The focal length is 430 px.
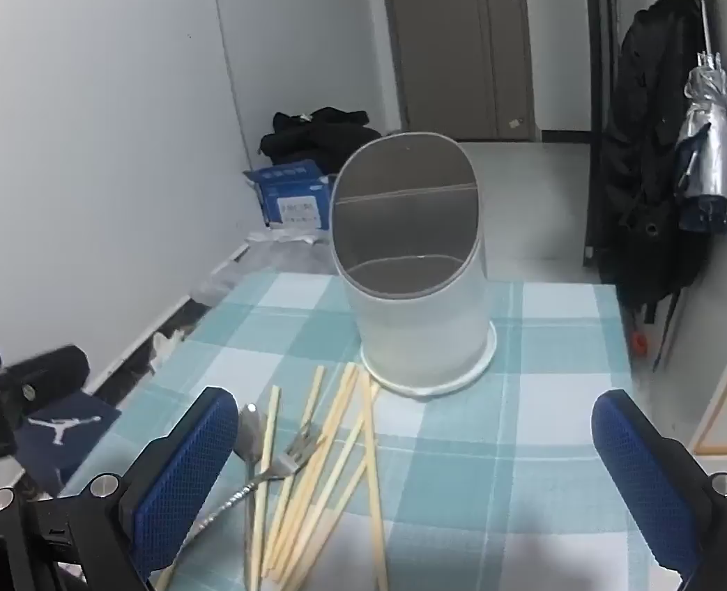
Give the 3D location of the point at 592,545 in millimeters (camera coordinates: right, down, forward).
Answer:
(130, 153, 199)

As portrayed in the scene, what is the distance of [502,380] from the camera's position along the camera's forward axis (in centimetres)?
32.9

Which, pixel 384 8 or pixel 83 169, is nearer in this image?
pixel 83 169

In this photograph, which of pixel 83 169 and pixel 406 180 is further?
pixel 83 169

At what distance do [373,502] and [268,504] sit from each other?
0.248 feet

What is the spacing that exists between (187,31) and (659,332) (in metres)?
1.513

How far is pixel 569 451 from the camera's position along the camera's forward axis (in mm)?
258

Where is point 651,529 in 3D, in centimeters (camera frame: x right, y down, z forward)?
(5.6, 5.0, 6.4)

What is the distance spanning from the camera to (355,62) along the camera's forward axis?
211.8cm

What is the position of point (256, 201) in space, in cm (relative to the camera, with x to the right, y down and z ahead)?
(-40.1, -33.8, 152.7)

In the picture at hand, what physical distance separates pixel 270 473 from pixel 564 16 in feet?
8.306

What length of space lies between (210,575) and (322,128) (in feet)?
4.396

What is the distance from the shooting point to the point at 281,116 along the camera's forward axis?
5.169 ft

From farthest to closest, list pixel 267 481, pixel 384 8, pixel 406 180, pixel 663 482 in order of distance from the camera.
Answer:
pixel 384 8 → pixel 406 180 → pixel 267 481 → pixel 663 482

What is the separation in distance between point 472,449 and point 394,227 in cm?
17.2

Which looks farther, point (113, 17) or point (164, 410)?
point (113, 17)

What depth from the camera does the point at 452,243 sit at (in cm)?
30.7

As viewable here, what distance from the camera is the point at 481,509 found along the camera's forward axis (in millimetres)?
243

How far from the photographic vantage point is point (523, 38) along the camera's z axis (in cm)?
199.6

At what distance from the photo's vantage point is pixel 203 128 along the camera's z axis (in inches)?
48.64

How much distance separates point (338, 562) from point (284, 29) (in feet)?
5.974

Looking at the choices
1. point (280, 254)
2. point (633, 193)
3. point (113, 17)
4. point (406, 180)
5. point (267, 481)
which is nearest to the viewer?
point (267, 481)

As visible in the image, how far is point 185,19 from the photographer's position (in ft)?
3.462
